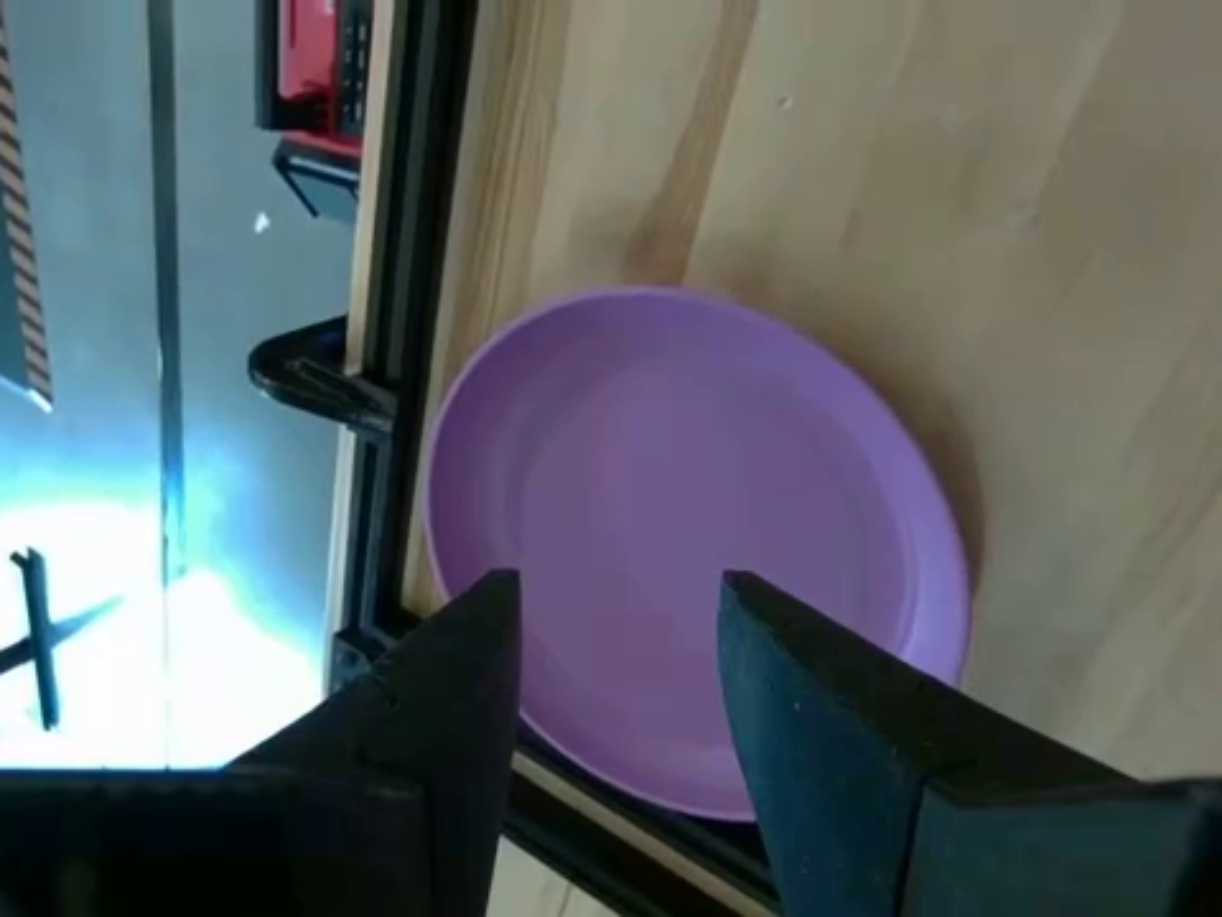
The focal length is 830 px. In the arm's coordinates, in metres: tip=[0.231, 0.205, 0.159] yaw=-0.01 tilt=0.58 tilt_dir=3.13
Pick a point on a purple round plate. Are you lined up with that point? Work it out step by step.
Purple round plate: pixel (665, 447)
Spot straight below the gripper: (908, 364)
Gap right in the image ≈ -0.076 m
Gap up in the image ≈ -0.039 m
Image right, in the arm's axes = (cos(yaw), sin(yaw)) = (cos(-0.01), sin(-0.01)) = (1.000, -0.010)
Image up, in the arm's axes = (-sin(yaw), cos(yaw)) = (0.010, 1.000)
Move = gap right * image right + gap up * image up = -0.076 * (1.000, -0.010) + (-0.039) * (0.010, 1.000) = (-0.076, -0.038) m
Target = tip + move = (0.231, 0.205) + (-0.076, -0.038) = (0.155, 0.167) m
Distance to move = sqrt((-0.076)^2 + (-0.038)^2) = 0.085 m
Lined up (within 0.02 m)? 0.085 >= 0.02, so no
